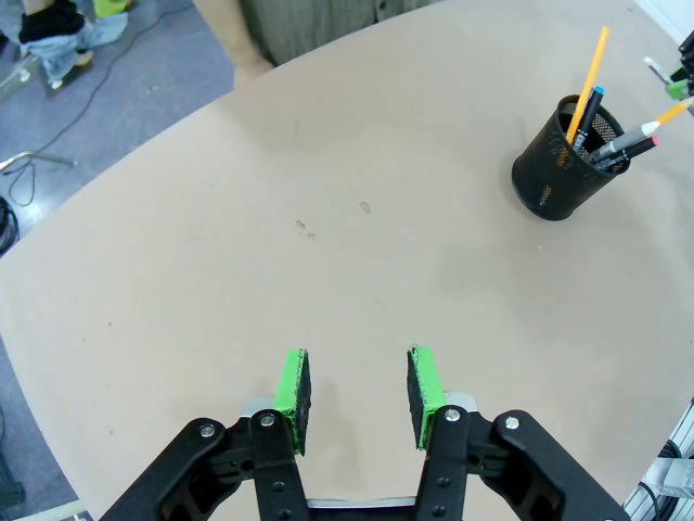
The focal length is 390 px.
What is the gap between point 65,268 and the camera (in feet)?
1.023

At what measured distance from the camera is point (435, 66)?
1.315ft

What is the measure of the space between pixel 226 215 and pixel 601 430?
1.336 feet

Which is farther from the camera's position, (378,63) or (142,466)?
(378,63)

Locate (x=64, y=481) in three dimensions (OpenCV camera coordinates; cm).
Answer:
(-99.6, 76.2, 97.3)

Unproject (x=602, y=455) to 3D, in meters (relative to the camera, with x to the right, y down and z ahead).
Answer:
(0.247, 0.183, 0.289)

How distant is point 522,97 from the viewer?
398 millimetres

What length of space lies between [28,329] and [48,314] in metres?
0.031

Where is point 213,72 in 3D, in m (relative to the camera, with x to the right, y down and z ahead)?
(-0.577, -0.838, 1.493)

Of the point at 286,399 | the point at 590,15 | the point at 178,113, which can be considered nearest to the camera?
the point at 286,399

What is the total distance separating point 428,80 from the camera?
394mm

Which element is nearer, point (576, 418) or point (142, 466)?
point (142, 466)

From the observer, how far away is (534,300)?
33.0 cm

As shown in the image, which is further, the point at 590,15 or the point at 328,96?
the point at 590,15

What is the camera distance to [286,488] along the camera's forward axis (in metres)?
0.078

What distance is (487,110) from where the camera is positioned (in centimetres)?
38.7

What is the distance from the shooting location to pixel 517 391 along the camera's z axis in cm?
30.6

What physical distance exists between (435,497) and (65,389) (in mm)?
351

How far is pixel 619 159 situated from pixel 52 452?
0.573 metres

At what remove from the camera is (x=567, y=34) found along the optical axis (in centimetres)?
44.9

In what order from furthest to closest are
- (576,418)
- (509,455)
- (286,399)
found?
(576,418) > (286,399) > (509,455)

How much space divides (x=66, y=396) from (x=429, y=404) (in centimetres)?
33.6

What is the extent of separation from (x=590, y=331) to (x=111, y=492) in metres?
0.466
